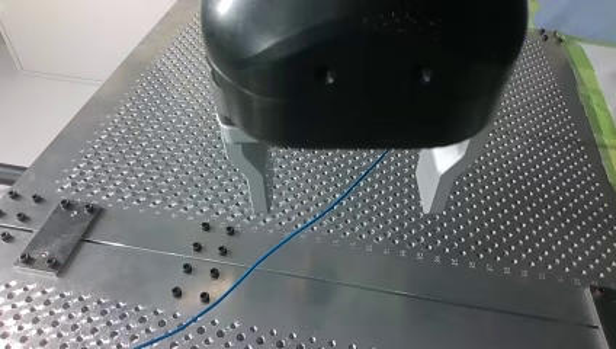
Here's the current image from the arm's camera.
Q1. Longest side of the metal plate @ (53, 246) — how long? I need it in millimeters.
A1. 92

